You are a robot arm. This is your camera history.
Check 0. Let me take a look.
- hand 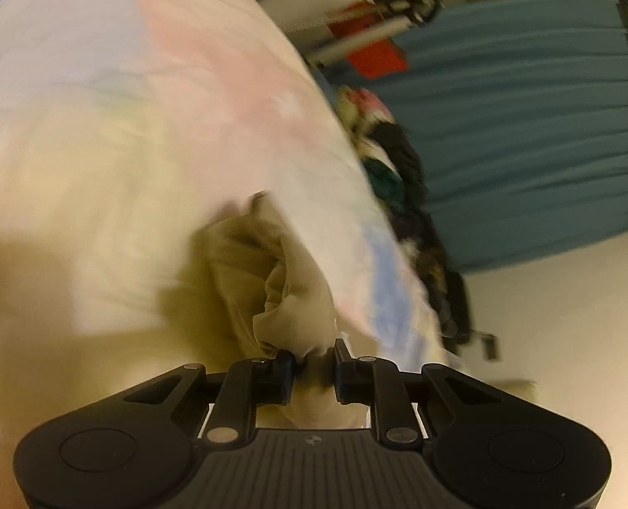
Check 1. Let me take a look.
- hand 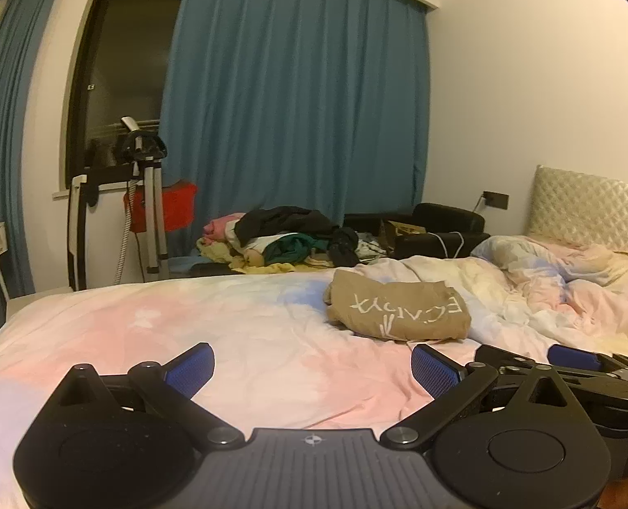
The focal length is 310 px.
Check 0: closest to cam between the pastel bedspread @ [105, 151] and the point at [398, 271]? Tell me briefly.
the pastel bedspread @ [105, 151]

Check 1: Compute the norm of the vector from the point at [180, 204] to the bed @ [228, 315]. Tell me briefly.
Roughly 854 mm in a straight line.

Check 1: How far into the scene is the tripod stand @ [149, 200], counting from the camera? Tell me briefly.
That's 1045 mm.

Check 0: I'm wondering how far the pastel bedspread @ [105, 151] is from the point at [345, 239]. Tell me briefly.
Just about 390 mm.

